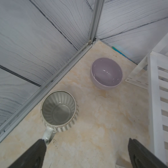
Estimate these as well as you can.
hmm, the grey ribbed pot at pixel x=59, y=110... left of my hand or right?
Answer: Left
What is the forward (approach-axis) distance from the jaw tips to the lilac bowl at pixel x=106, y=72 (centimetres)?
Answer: 29.0 centimetres
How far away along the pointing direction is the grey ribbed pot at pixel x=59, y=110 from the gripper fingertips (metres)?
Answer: 0.168 metres
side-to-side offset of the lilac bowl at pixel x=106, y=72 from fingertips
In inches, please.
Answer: 3.4 inches to the right
